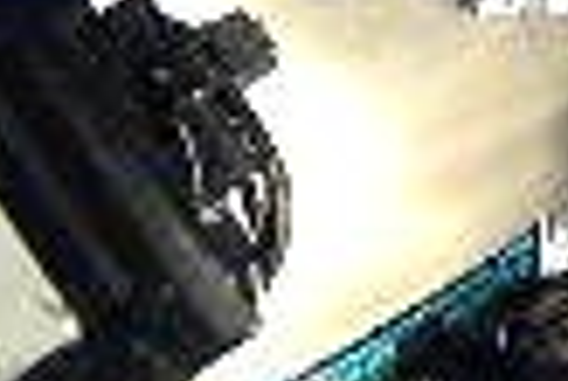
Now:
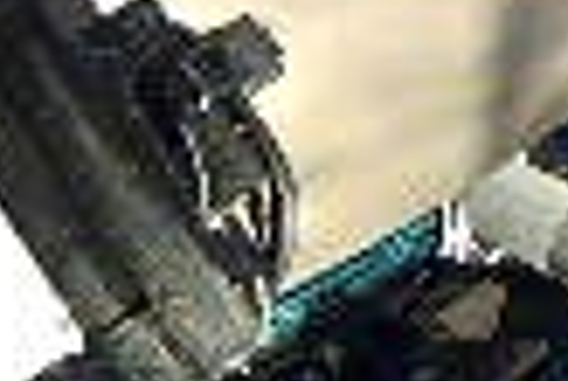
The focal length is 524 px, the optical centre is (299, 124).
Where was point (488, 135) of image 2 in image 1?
out of view
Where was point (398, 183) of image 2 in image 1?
[470, 217]
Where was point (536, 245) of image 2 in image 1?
out of view
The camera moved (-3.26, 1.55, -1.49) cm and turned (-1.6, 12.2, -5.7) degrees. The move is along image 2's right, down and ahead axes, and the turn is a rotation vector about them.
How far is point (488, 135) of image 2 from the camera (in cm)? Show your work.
Same point in image 1: out of view, so can't triangulate
Depth: about 38.0 cm
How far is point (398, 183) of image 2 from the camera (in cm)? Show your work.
Same point in image 1: (470, 217)
Lens distortion: too large to triangulate
Depth: about 32.9 cm
